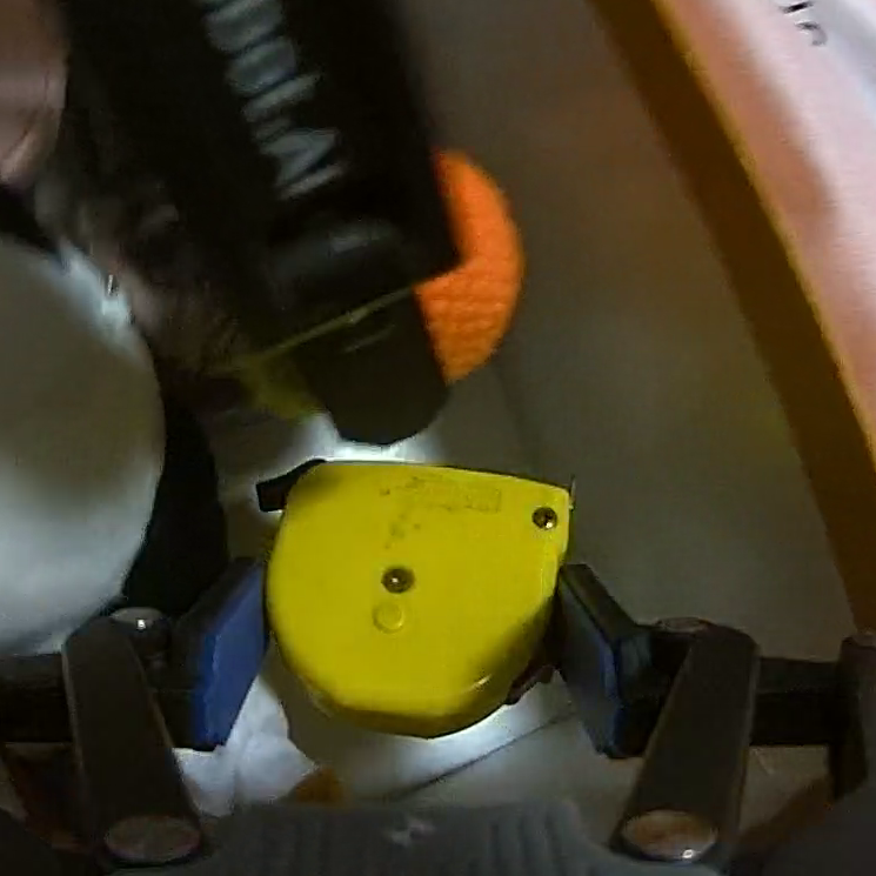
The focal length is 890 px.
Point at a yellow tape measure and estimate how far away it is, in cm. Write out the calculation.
Position in the image: (418, 594)
Endpoints: (394, 733), (428, 464)
Span in pixels = √((428 - 394)² + (733 - 464)²) = 271 px
Physical span ≈ 4.3 cm
Depth = focal length · physical span / span in pixels = 890 · 4.3 / 271 = 14.1 cm
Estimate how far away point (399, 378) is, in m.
0.11
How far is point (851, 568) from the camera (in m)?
0.13
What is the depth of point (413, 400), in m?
0.12
